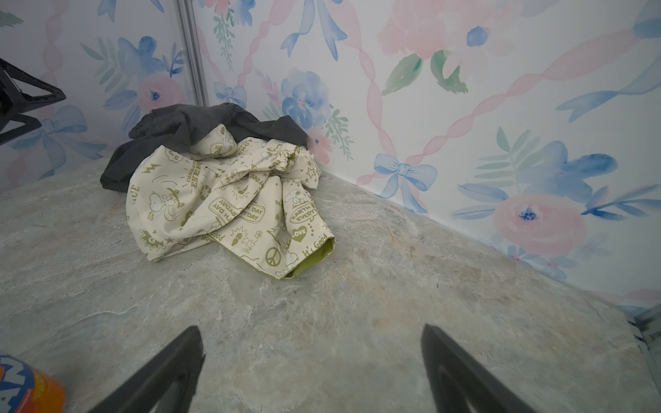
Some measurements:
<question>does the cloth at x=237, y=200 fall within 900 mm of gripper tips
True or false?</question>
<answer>true</answer>
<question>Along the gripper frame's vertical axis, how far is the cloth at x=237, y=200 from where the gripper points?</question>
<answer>99 mm down</answer>
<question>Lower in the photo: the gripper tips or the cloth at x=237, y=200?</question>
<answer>the gripper tips</answer>
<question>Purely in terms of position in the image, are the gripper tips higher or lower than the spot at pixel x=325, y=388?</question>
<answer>higher</answer>
